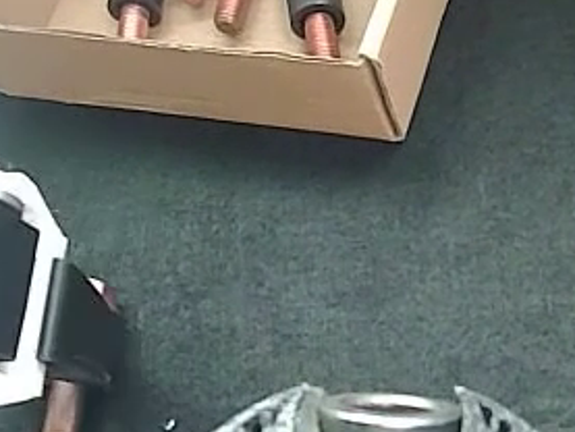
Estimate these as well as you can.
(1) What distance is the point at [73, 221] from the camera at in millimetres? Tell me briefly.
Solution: Somewhere near 331 mm.
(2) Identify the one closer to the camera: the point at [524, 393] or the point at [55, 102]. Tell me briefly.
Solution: The point at [524, 393], by the look of it.
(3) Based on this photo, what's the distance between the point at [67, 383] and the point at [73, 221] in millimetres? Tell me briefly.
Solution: ~82 mm
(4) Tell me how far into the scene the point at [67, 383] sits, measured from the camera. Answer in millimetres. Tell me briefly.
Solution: I'd estimate 263 mm.
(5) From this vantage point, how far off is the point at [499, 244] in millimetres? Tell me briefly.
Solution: Roughly 274 mm.
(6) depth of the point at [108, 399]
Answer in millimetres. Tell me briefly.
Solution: 293 mm from the camera.
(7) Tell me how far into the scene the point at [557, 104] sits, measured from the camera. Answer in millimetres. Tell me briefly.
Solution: The point at [557, 104] sits about 291 mm away.
